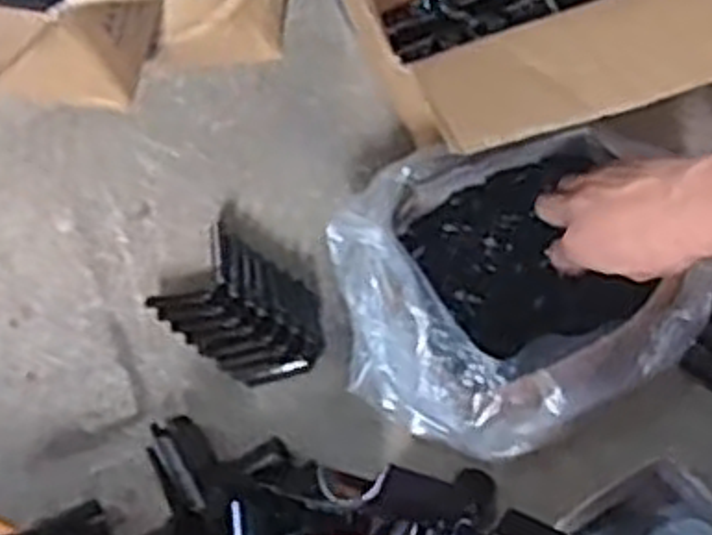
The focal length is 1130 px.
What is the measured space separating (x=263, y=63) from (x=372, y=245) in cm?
26.8

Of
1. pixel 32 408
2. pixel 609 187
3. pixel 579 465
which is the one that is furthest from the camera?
pixel 32 408

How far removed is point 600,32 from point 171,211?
382 millimetres

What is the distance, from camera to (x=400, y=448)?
840mm

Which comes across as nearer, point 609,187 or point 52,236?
point 609,187

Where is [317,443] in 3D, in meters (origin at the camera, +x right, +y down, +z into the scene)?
(-0.027, 0.132, 0.863)

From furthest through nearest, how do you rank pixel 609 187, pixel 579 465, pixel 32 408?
pixel 32 408, pixel 579 465, pixel 609 187

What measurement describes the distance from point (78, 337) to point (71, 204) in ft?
0.375

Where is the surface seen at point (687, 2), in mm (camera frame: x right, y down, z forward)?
(225, -180, 744)

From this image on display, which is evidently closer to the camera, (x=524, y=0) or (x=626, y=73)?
(x=626, y=73)

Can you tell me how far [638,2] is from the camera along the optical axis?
30.21 inches

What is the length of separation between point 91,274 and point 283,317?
0.551ft

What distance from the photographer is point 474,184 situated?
0.831m

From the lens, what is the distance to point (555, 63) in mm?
733

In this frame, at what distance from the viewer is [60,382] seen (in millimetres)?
906

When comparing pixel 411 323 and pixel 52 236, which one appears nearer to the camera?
pixel 411 323

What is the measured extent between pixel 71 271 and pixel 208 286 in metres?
0.119

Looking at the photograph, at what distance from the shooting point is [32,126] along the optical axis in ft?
3.272

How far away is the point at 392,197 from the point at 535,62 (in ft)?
0.453

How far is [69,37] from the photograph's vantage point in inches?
29.80

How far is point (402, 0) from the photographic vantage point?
3.040 feet

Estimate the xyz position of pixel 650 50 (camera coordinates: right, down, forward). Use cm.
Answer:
(19.2, -14.2, 71.8)

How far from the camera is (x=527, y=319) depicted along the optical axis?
33.86 inches
